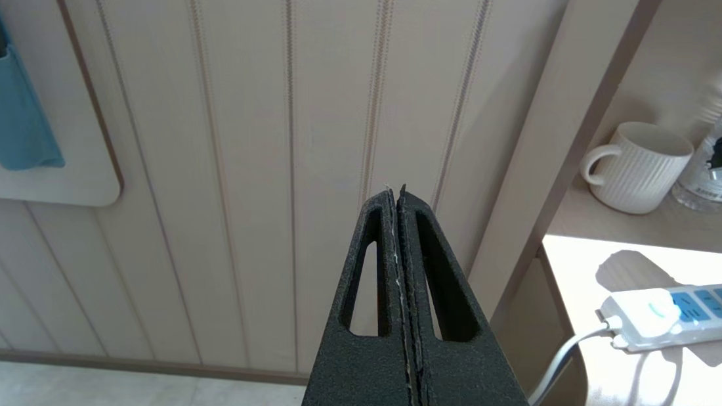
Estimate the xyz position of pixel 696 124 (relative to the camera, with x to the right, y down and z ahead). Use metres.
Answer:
(0.445, -0.104, 0.573)

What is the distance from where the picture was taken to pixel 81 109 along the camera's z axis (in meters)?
0.617

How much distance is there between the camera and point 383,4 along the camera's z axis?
53.0 cm

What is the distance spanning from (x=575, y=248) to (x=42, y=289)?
1.014 meters

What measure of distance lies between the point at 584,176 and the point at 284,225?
0.470m

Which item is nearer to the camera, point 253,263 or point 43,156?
point 43,156

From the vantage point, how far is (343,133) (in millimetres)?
637

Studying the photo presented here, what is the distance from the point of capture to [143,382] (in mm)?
1025

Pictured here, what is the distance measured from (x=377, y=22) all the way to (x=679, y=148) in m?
0.412

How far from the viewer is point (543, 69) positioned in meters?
0.566

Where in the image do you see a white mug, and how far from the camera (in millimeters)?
(642,170), 522 millimeters

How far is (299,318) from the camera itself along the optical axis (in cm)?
90.8

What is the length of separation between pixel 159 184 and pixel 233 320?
1.188 feet

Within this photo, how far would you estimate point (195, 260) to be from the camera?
813 millimetres

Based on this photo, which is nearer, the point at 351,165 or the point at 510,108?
the point at 510,108

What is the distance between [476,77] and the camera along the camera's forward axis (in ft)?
1.898

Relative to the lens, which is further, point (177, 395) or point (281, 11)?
point (177, 395)

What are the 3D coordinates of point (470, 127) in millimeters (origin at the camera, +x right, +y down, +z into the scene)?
(156, -107, 623)
